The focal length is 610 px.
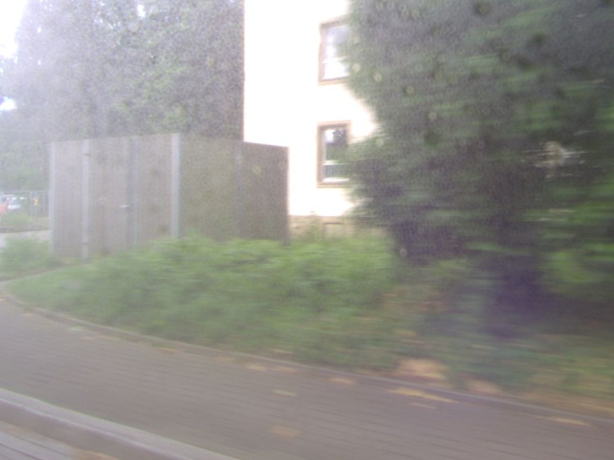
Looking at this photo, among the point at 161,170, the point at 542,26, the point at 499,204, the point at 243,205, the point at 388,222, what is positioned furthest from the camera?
the point at 243,205

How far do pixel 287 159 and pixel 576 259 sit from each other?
1031 cm

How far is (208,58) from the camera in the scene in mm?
25620

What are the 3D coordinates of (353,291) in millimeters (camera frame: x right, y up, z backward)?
(566, -695, -7257)

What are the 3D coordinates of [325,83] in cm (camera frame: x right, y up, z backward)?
(65, 496, -2140)

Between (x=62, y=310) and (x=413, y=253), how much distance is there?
4.82 meters

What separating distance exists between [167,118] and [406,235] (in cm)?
2312

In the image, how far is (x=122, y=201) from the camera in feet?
42.3

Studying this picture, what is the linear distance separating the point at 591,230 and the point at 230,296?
13.5 ft

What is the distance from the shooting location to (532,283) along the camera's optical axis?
5.92 m

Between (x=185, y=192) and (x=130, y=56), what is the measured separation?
39.0 metres

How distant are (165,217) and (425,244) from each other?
24.9ft

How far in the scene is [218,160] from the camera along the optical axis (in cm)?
1270

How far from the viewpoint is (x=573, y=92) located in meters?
4.04

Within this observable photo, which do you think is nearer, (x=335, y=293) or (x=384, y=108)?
(x=384, y=108)

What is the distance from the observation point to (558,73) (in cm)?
420

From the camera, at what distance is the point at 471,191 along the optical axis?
4663 millimetres

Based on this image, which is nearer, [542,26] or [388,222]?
[542,26]

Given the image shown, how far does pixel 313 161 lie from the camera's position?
2191 centimetres

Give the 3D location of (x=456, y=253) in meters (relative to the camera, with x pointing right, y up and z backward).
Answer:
(1.74, -0.27, -7.01)

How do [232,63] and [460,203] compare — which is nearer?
[460,203]

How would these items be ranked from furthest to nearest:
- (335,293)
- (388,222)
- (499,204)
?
1. (335,293)
2. (388,222)
3. (499,204)

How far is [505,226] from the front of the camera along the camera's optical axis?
16.5 feet
